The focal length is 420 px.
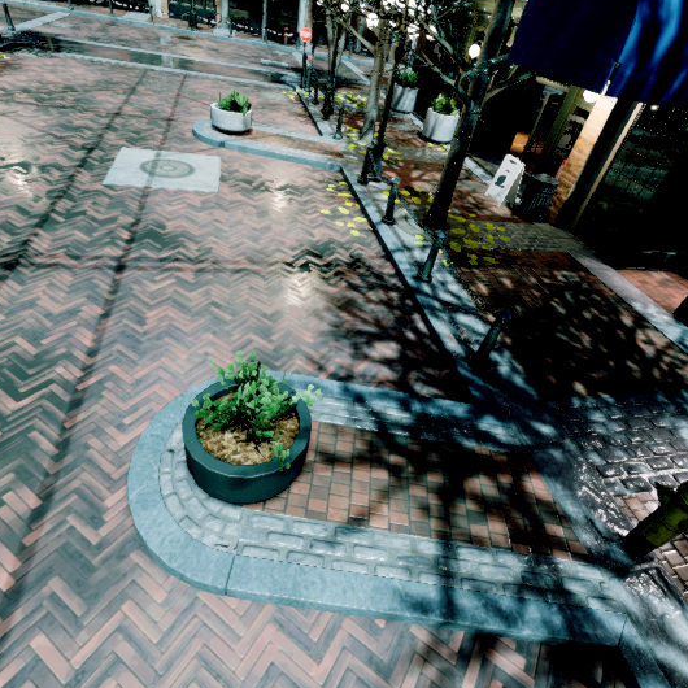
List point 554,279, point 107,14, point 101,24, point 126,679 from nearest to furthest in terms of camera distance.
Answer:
point 126,679 → point 554,279 → point 101,24 → point 107,14

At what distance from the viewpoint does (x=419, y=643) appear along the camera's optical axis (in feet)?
9.97

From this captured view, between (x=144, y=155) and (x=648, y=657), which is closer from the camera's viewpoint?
(x=648, y=657)

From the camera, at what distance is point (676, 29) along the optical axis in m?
3.87

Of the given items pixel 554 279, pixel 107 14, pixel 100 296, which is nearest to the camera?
pixel 100 296

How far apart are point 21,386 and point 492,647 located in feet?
15.6

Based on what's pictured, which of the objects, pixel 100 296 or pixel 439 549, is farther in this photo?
pixel 100 296

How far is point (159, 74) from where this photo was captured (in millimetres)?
14964

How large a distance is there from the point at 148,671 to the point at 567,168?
34.8ft

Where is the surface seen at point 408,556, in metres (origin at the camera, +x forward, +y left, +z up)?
(3.35, -0.51, -1.70)

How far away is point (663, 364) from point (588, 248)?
3.68 meters

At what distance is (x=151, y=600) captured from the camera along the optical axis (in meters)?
2.97

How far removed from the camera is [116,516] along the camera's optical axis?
11.0ft

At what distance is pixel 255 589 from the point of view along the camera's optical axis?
9.78 feet

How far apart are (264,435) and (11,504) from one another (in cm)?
206

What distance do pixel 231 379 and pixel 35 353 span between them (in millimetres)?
2432

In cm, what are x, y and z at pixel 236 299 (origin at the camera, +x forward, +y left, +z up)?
(574, 148, 62)

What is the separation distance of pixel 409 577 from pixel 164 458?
2256 millimetres

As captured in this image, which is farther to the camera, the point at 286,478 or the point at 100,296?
the point at 100,296

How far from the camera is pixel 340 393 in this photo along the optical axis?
452 cm

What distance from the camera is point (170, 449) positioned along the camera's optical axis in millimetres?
3706

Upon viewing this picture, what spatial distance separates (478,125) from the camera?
40.4 ft

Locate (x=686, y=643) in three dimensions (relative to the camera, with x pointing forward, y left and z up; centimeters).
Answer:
(320, -262, -229)
